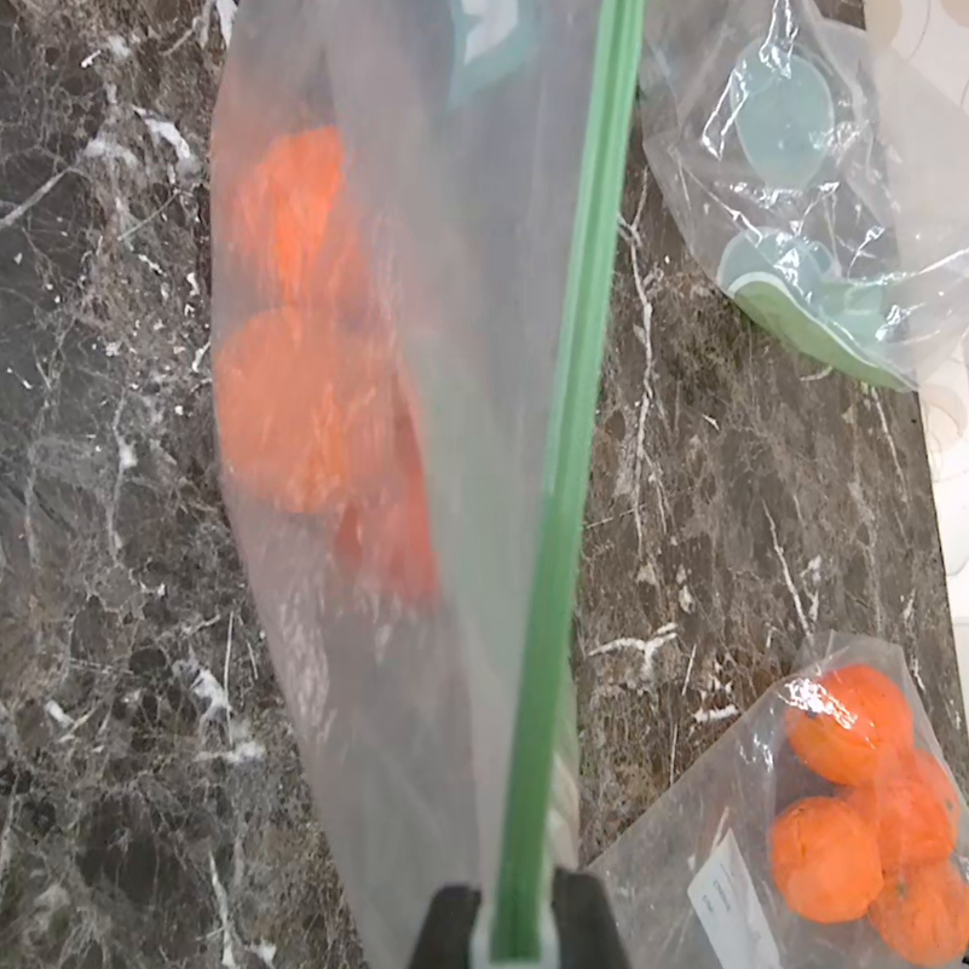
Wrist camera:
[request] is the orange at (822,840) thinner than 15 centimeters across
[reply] yep
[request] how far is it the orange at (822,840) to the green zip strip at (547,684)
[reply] approx. 48.3 centimeters
